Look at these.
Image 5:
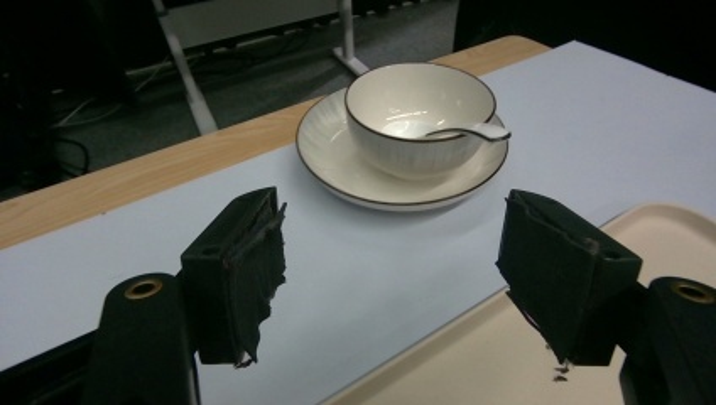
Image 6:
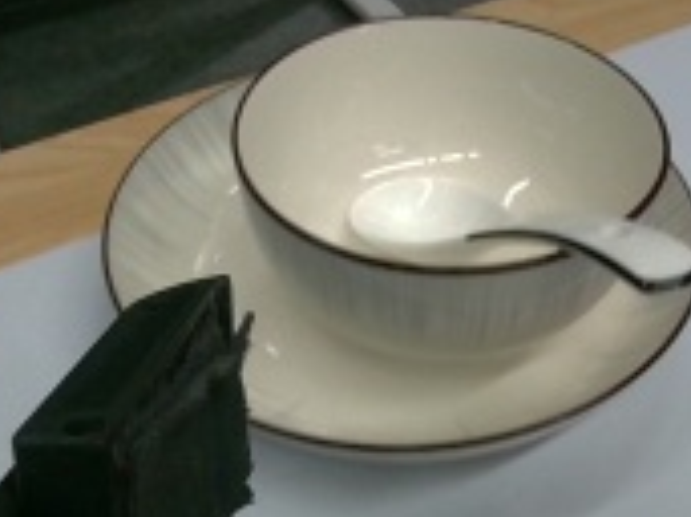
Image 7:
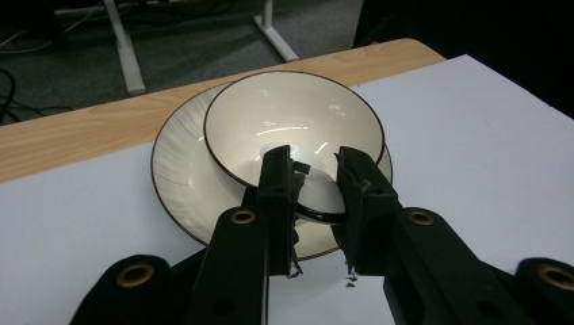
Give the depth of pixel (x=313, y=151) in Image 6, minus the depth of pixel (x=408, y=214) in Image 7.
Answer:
7.5 in
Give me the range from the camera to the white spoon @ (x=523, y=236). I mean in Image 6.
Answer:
~8.1 in
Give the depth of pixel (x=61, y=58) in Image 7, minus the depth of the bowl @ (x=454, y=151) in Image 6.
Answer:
43.6 in
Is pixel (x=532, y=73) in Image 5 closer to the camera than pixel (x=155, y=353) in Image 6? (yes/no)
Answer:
no
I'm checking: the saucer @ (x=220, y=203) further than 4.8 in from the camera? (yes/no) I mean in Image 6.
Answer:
yes
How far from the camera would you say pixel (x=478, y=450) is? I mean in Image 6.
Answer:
~8.2 in
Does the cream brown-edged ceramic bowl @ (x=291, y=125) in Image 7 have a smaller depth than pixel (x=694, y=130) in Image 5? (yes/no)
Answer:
yes
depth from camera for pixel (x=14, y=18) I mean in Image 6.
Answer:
~70.0 in
